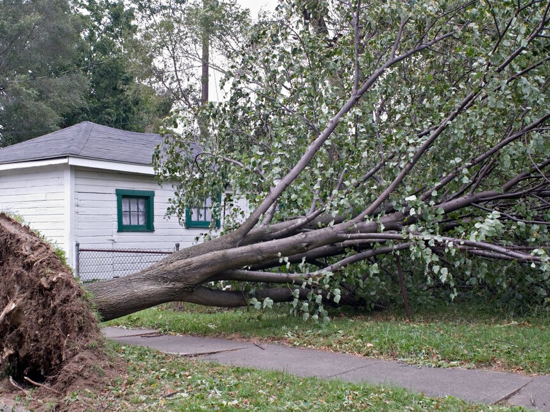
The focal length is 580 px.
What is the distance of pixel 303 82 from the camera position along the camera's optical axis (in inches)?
366

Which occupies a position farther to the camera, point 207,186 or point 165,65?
point 165,65

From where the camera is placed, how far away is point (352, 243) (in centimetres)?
731

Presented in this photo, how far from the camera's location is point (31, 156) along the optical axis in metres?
12.8

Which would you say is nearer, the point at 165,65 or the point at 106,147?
the point at 106,147

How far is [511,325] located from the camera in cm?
706

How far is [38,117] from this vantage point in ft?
83.0

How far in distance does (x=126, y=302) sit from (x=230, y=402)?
2.41 m

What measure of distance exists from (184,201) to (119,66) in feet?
78.8

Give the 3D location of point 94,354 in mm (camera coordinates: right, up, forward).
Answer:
(-1565, -1287, 4968)

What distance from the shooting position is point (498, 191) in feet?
24.2

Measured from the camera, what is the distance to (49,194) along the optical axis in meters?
12.6

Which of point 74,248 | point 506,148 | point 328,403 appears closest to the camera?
point 328,403

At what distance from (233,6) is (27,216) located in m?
12.5

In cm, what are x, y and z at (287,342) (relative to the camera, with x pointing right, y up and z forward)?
(14, -161, 678)

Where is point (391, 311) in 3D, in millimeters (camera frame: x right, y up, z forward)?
(1674, -1526, 8331)

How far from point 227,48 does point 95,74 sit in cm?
1298

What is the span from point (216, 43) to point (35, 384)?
19.8 m

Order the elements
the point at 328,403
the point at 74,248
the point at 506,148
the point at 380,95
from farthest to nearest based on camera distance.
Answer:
the point at 74,248, the point at 380,95, the point at 506,148, the point at 328,403

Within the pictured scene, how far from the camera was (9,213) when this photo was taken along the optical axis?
613cm

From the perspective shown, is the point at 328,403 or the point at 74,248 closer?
the point at 328,403

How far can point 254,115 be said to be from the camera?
978 cm

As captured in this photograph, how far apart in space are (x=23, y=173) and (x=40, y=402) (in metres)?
9.64
